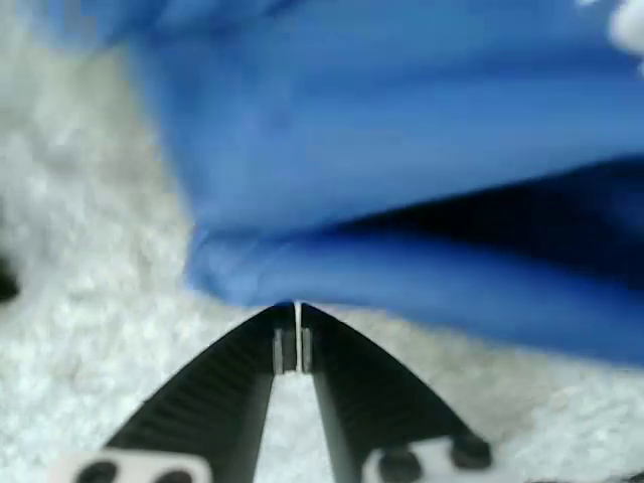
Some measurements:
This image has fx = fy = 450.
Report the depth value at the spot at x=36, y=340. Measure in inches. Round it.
6 in.

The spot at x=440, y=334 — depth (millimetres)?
151 mm.

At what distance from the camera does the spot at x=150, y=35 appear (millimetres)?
96 mm.

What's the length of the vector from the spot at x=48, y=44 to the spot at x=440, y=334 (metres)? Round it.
0.13 m.

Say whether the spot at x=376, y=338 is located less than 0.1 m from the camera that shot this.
No.

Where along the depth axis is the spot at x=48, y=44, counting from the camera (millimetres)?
96 mm.

